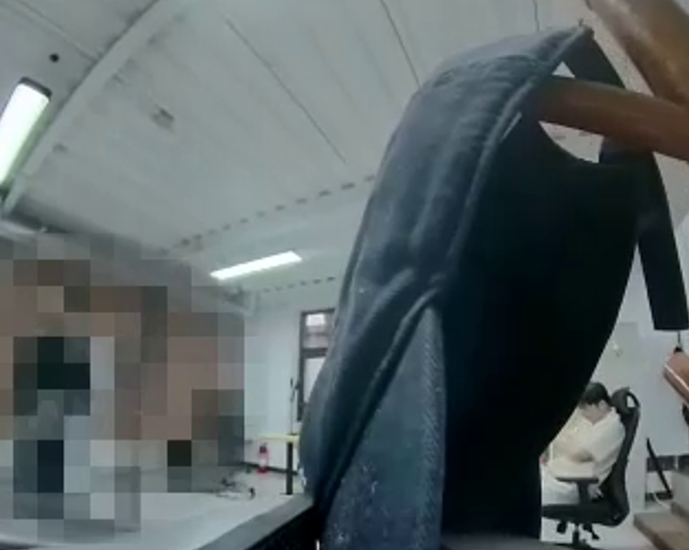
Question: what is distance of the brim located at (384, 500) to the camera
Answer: 6.7 centimetres

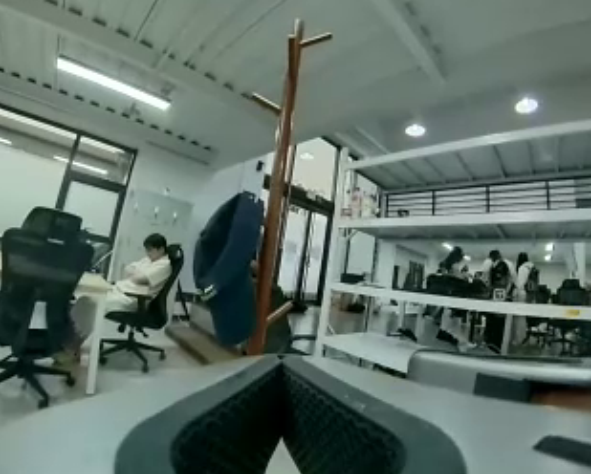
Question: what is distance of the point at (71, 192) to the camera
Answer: 340.7 centimetres

